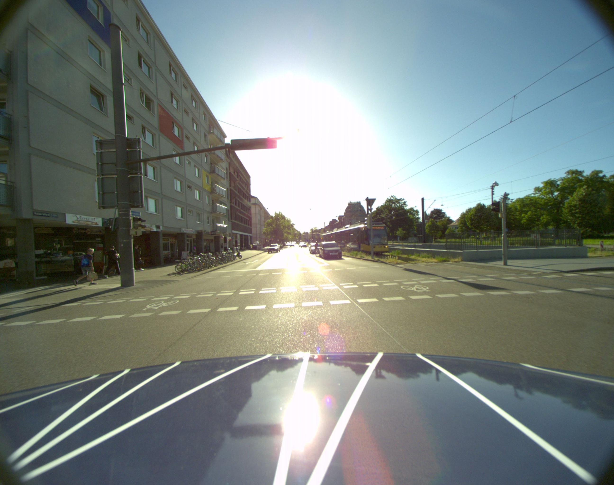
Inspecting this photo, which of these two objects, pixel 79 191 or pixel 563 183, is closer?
pixel 79 191

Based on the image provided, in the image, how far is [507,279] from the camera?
7.95m

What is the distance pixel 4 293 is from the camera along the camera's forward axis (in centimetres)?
921

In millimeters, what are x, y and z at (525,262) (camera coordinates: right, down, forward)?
(11544, 907, 11432)

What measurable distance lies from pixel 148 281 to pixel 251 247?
45.9 meters

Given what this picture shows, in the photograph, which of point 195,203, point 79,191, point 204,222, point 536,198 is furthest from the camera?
point 536,198

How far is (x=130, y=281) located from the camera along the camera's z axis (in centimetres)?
967

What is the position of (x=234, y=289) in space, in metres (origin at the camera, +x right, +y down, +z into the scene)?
(-2.93, 1.78, 8.51)

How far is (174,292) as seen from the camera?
878 cm

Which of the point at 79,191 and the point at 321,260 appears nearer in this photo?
the point at 79,191

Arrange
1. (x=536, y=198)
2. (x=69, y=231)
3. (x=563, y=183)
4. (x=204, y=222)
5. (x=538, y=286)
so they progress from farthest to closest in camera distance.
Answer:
(x=536, y=198) → (x=563, y=183) → (x=204, y=222) → (x=69, y=231) → (x=538, y=286)

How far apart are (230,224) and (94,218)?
26940mm

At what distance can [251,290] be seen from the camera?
825 centimetres

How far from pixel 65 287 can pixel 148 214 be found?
8.33 meters

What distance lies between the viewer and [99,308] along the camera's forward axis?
6.79 m

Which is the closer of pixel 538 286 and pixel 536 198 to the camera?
pixel 538 286

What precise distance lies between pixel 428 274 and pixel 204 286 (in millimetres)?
10174

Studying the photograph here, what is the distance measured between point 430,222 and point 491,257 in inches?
1815

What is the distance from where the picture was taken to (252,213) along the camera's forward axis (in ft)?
199

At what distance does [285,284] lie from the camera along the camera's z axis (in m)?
9.19

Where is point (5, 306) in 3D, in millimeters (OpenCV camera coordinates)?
(-10551, 2135, 7524)

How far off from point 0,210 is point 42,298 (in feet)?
13.8

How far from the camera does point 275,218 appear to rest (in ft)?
238
